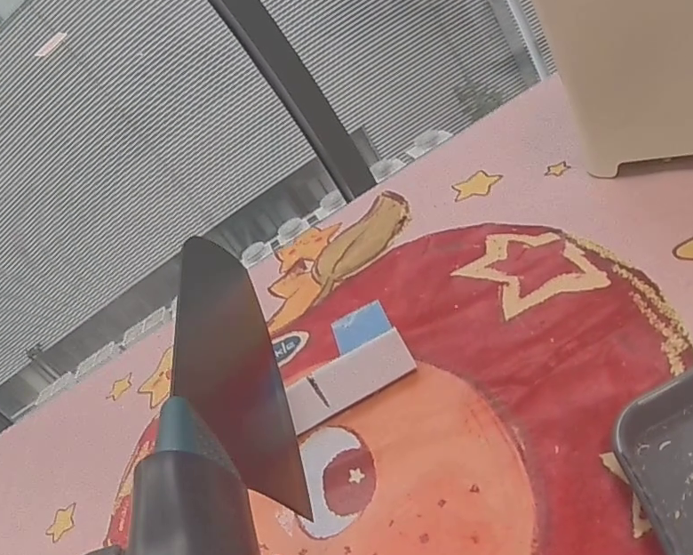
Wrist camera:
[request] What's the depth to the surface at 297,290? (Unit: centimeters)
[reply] 39.7 centimeters
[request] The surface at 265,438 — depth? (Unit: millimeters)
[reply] 132 millimeters
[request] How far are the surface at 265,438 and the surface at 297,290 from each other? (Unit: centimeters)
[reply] 26.9 centimeters
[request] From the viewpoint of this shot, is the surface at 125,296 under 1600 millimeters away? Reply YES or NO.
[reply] YES
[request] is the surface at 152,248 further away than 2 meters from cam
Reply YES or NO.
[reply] NO
